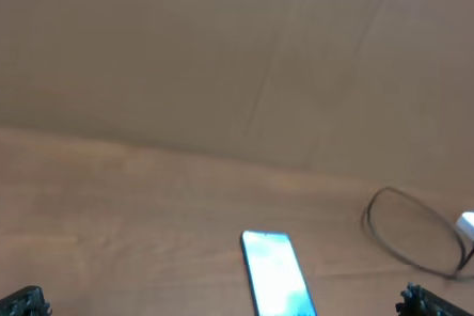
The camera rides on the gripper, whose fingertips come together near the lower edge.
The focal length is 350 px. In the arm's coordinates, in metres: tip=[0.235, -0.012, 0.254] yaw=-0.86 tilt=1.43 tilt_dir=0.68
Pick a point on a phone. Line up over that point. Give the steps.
Phone: pixel (284, 305)
Going straight down, the gripper lands: below the image
Offset right in the image: about 0.143 m
Offset up in the image: about 0.204 m
Image right, in the arm's axes = (cos(yaw), sin(yaw)) = (cos(-0.86), sin(-0.86)) = (0.652, -0.758)
Image up, in the arm's axes = (-sin(yaw), cos(yaw)) = (0.758, 0.652)
Move = offset right * image right + offset up * image up = 0.143 * (0.652, -0.758) + 0.204 * (0.758, 0.652) = (0.248, 0.025) m
Target = tip + move = (0.235, -0.012) + (0.248, 0.025) = (0.483, 0.013) m
Length of the move = sqrt(0.248^2 + 0.025^2) = 0.249 m
Lined up before the move (within 0.02 m)? 0.249 >= 0.02, so no
